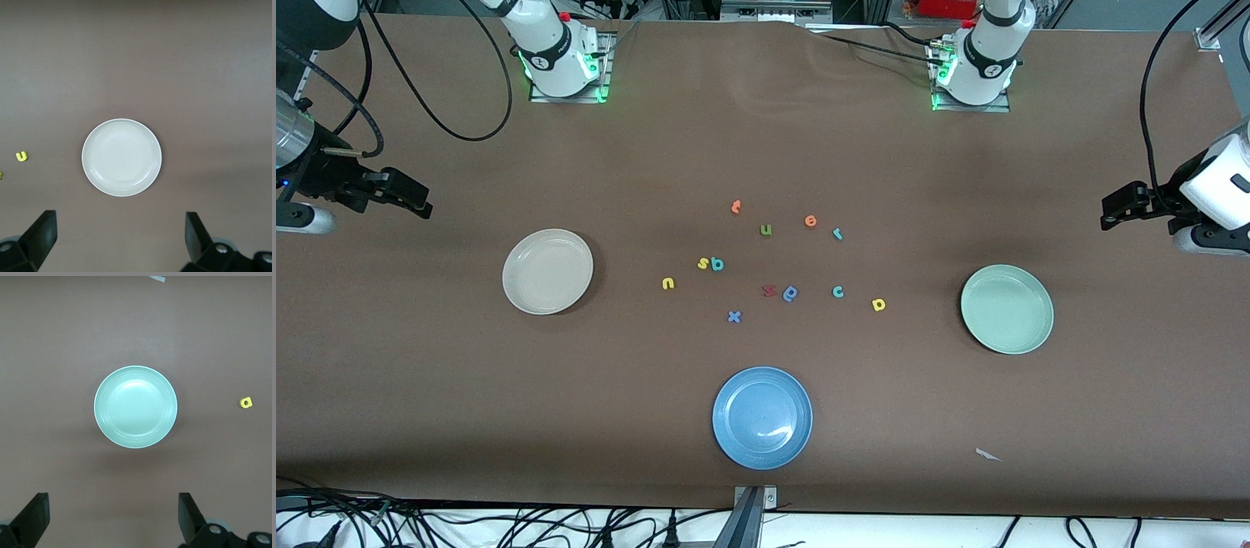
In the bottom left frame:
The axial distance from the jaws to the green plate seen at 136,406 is 37.8 centimetres.
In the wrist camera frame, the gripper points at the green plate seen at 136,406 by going up.
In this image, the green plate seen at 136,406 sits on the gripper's right.
